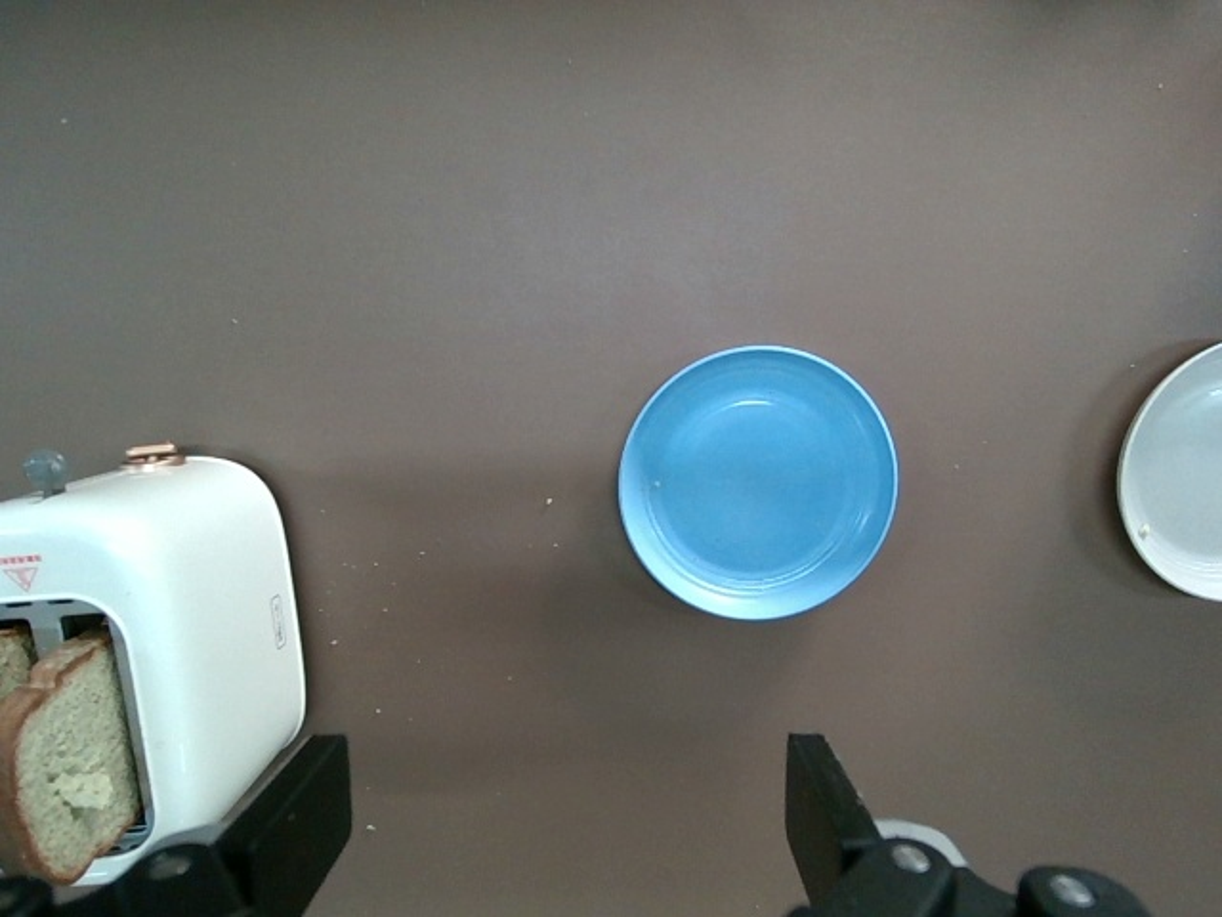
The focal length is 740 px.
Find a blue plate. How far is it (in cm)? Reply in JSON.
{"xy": [757, 467], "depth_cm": 53.8}
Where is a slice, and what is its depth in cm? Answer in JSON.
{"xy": [69, 791], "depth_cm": 36.2}
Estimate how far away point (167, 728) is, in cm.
40.2
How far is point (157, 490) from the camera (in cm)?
44.0
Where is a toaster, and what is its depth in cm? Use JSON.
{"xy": [163, 549], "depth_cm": 40.3}
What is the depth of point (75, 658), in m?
0.375
